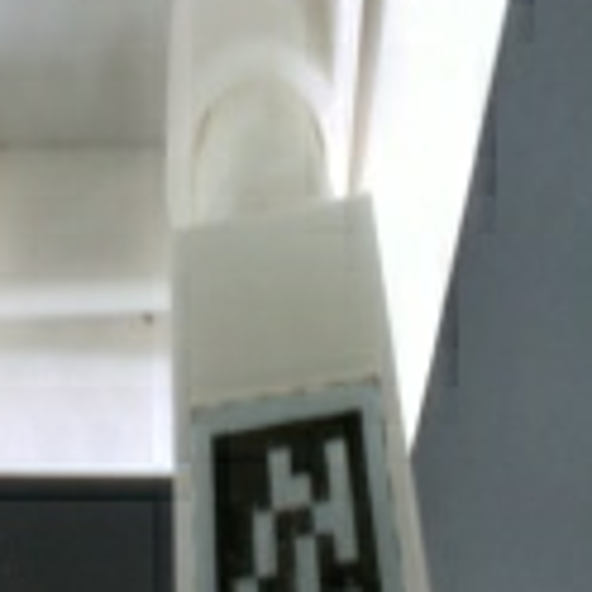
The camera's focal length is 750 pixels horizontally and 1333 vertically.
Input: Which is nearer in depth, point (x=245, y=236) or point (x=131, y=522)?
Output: point (x=245, y=236)
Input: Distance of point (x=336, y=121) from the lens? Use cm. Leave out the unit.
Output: 13.4
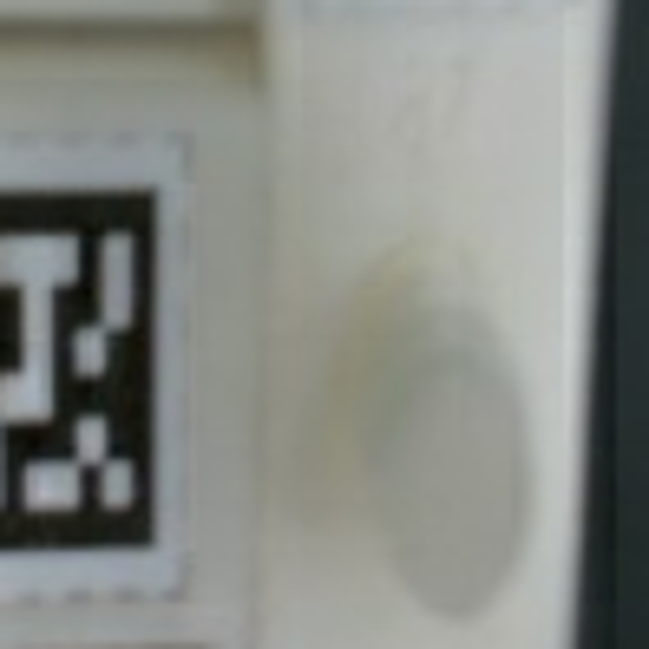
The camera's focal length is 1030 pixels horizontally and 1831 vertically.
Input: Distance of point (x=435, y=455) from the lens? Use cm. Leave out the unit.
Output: 8.7
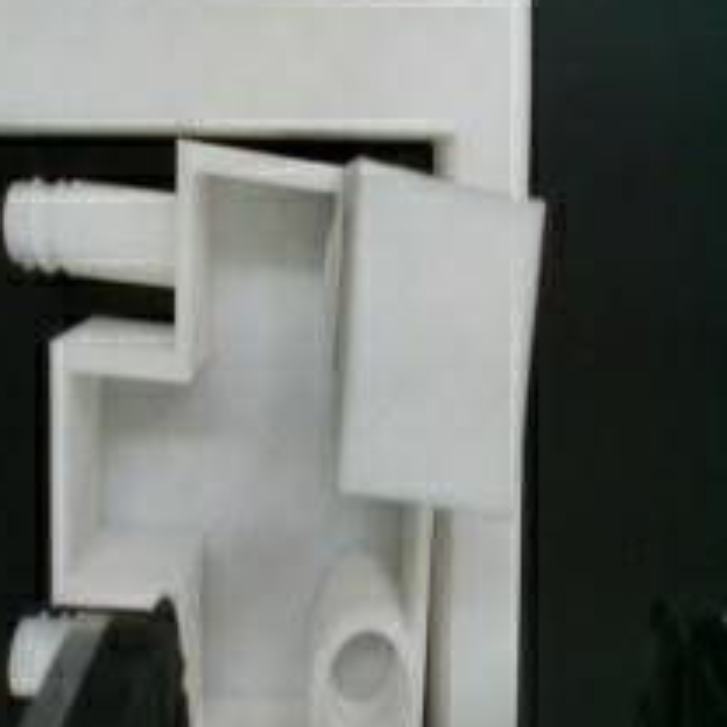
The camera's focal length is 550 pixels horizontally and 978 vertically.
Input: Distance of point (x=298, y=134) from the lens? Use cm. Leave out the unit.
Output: 14.7
